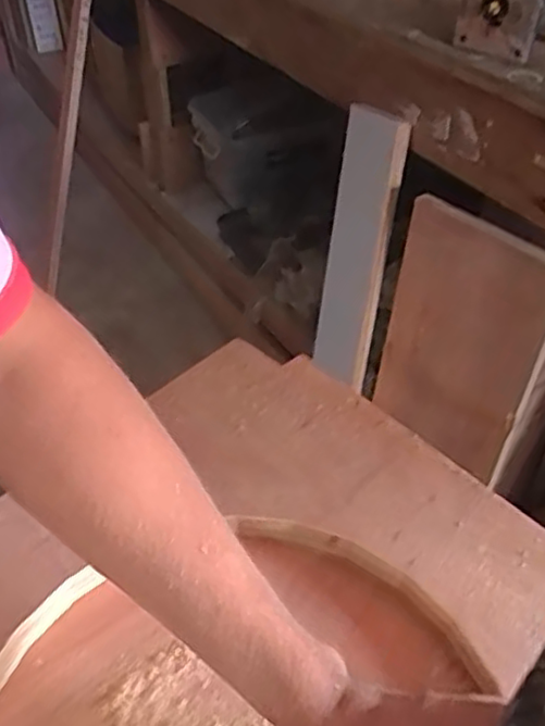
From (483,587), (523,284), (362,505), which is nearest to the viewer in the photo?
(483,587)

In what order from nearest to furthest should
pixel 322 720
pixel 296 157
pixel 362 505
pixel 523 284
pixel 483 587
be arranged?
pixel 322 720
pixel 483 587
pixel 362 505
pixel 523 284
pixel 296 157

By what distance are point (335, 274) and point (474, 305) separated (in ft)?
0.86

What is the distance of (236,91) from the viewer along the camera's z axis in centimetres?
143.4

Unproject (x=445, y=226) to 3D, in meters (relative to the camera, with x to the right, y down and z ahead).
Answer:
(0.190, -0.150, 0.781)

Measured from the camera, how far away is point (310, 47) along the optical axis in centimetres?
89.9

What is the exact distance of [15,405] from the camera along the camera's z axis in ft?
1.14

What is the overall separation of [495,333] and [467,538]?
0.38 m

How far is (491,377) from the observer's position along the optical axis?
2.691 ft

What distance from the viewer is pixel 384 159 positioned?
834mm

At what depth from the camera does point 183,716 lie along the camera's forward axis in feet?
1.31

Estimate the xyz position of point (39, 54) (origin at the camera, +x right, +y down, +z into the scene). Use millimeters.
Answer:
(-768, -1017, 2297)

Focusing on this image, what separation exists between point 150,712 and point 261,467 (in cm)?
16.0

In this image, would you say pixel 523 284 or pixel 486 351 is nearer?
pixel 523 284

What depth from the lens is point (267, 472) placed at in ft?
1.61

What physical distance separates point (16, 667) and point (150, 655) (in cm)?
7.4

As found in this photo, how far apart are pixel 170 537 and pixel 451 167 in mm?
582

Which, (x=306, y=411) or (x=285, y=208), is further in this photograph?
(x=285, y=208)

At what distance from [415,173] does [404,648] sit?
0.56m

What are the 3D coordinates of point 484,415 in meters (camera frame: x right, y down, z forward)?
(0.248, 0.061, 0.850)

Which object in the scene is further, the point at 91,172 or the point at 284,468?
the point at 91,172

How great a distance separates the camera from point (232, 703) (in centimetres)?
40.5

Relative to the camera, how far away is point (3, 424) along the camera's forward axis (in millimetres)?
352
